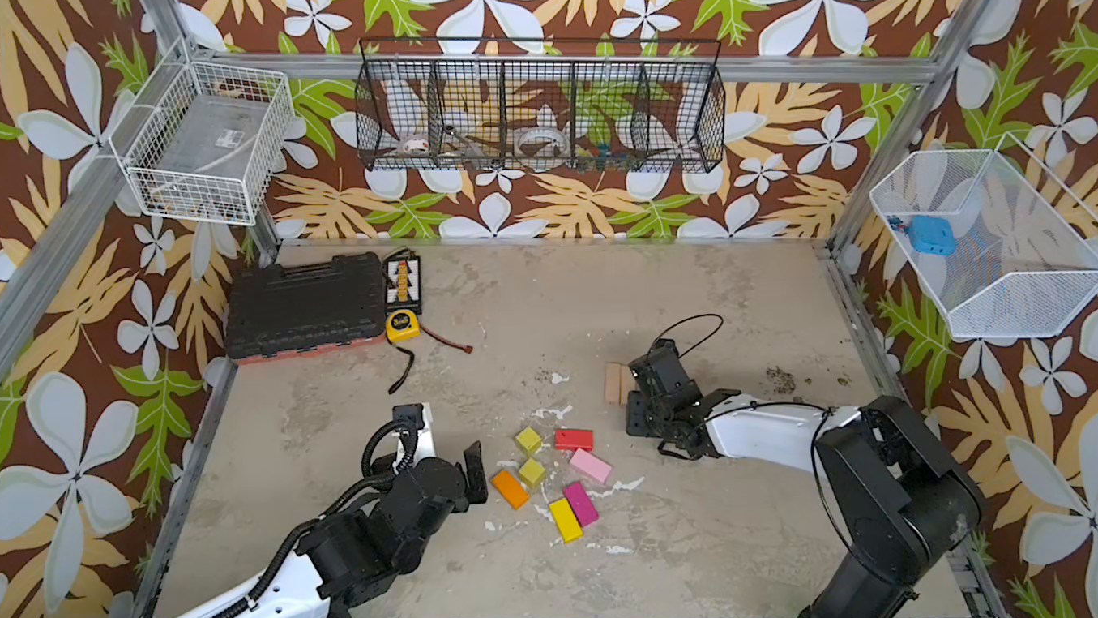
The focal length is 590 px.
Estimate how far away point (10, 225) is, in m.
0.63
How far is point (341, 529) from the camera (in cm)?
59.4
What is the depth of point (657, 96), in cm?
97.7
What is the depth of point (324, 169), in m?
1.13
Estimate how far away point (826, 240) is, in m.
1.26
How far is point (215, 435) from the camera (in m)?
0.96
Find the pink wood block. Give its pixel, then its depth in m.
(583, 460), 0.922 m
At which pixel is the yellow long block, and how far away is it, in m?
(566, 521), 0.871 m
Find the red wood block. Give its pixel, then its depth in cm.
(562, 439), 94.1 cm
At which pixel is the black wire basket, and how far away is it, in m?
(461, 105), 1.009 m
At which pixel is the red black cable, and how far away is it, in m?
(465, 347), 1.066 m
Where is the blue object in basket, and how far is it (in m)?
(929, 233), 0.876 m
